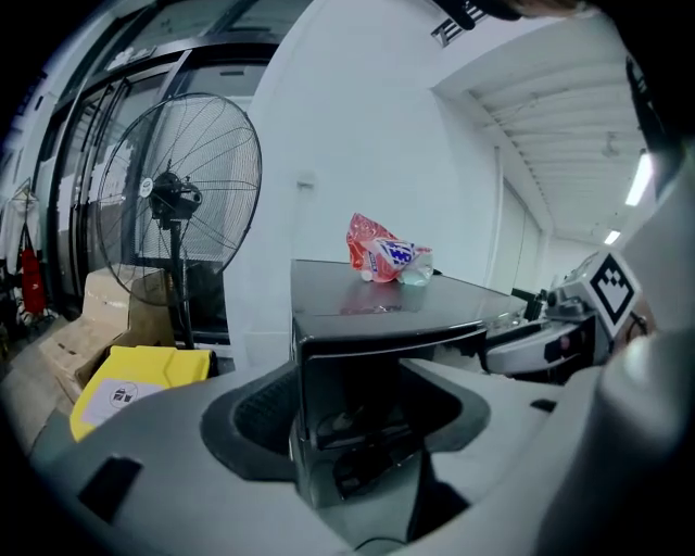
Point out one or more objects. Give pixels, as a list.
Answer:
- standing fan (179,196)

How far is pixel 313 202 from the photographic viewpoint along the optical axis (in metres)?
0.796

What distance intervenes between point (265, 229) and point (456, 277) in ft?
4.973

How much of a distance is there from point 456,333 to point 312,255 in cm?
80.3

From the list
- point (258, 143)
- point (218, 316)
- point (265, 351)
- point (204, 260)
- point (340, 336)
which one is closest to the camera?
point (340, 336)

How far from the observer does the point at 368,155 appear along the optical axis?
822mm

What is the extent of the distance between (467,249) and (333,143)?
137.8 cm

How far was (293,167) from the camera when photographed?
716 mm

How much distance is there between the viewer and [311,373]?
0.104 meters

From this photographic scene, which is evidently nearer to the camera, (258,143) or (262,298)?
(258,143)

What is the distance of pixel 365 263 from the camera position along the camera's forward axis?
0.352 metres

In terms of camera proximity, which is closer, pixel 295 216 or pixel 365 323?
pixel 365 323

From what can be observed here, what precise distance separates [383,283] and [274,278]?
2.177 ft

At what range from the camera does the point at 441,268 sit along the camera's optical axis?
1218 mm

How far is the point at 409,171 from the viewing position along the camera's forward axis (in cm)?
93.1

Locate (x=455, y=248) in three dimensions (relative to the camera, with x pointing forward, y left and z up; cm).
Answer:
(123.1, -90.5, 25.8)

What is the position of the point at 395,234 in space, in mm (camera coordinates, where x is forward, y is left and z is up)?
(1000, -300, 284)

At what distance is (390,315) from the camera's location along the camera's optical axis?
145mm
